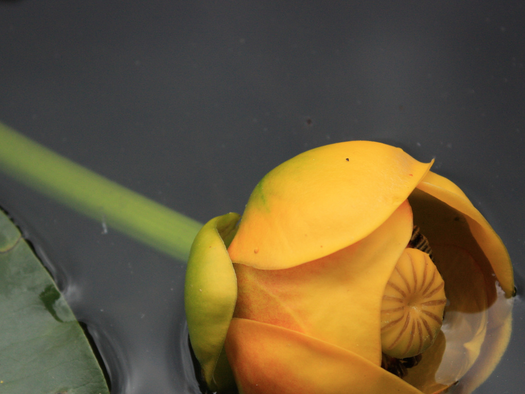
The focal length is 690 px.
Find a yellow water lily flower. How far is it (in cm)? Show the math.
Pixel: (349, 294)
Edges: (189, 329), (509, 261)
Apparent size = sqrt((509 - 189)^2 + (329 - 261)^2) = 327 px
True size ≈ 4.9 cm
Depth = focal length * true size / apparent size = 690 * 4.9 / 327 = 10.3 cm
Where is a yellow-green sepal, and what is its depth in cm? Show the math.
Pixel: (212, 298)
Edges: (210, 388), (214, 218)
Apparent size = sqrt((214 - 210)^2 + (388 - 218)^2) = 170 px
True size ≈ 2.6 cm
Depth = focal length * true size / apparent size = 690 * 2.6 / 170 = 10.6 cm
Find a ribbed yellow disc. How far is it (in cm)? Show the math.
Pixel: (412, 305)
Edges: (402, 358), (421, 251)
Apparent size = sqrt((421 - 402)^2 + (358 - 251)^2) = 109 px
True size ≈ 1.6 cm
Depth = focal length * true size / apparent size = 690 * 1.6 / 109 = 10.1 cm
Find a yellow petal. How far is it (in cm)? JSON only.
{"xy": [316, 386], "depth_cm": 10.0}
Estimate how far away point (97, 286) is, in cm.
14.1
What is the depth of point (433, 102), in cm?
15.6
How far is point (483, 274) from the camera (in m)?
0.120
